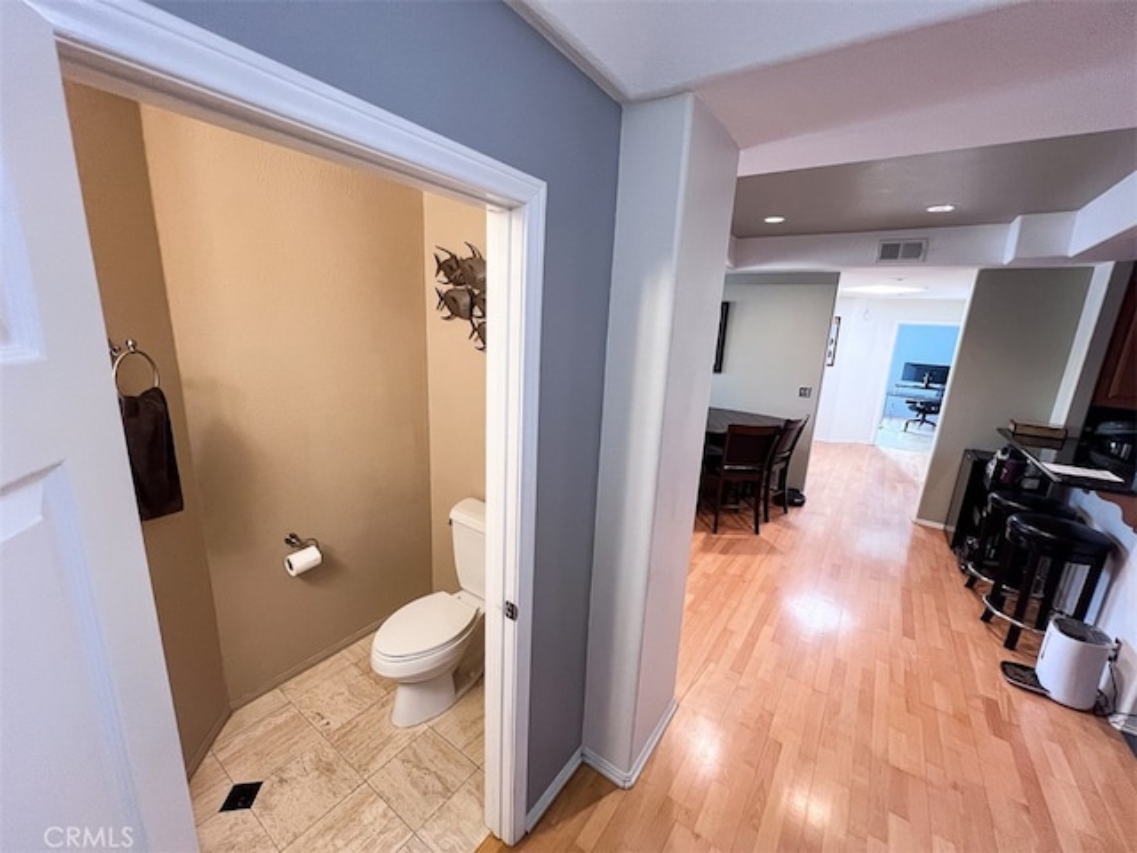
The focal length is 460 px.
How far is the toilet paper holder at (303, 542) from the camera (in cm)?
198.1
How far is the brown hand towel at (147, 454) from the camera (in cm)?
132.3
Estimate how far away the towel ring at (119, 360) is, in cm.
124.8
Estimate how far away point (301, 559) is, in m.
1.937
